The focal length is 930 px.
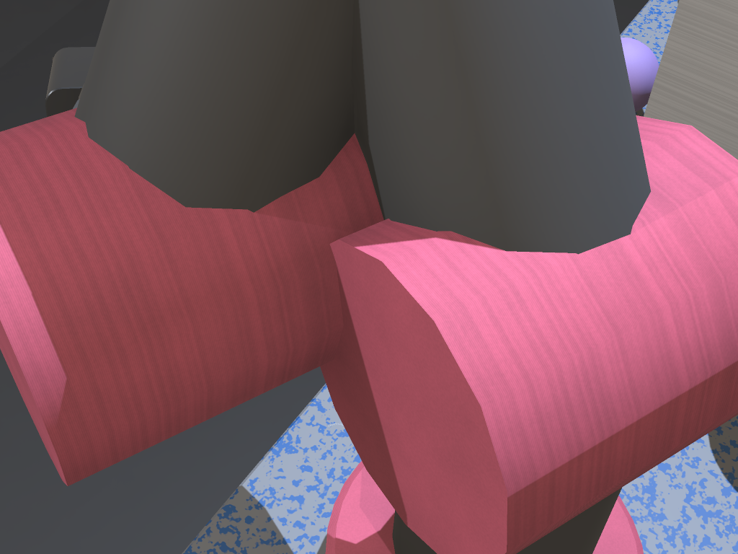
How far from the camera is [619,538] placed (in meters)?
0.405

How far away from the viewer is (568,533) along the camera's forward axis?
316 mm

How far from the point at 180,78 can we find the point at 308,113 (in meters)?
0.035

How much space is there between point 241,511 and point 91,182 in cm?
24.2

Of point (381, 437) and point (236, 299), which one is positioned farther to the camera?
point (381, 437)

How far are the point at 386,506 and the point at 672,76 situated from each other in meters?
0.341

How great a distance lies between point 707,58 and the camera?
0.565 m

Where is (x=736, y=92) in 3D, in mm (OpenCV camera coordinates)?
(224, -112, 565)

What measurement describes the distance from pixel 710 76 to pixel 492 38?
389 mm

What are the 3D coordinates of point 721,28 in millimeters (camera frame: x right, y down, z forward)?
(208, -146, 548)

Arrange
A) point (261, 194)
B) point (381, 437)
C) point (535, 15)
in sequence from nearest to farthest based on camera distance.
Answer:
1. point (535, 15)
2. point (261, 194)
3. point (381, 437)

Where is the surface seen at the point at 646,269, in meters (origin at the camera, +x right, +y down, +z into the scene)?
(0.075, -0.002, 0.251)

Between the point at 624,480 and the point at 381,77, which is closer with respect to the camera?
the point at 381,77

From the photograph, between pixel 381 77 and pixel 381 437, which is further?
pixel 381 437

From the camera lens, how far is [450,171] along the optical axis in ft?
0.801

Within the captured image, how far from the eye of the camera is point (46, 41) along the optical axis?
6.567 feet

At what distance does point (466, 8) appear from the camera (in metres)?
0.228

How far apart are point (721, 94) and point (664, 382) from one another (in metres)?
0.377

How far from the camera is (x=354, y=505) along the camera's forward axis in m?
0.412

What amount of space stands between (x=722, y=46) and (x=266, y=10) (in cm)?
40.5

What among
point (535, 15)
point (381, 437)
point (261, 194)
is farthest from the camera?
point (381, 437)

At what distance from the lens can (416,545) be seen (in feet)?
1.169

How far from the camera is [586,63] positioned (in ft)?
0.785
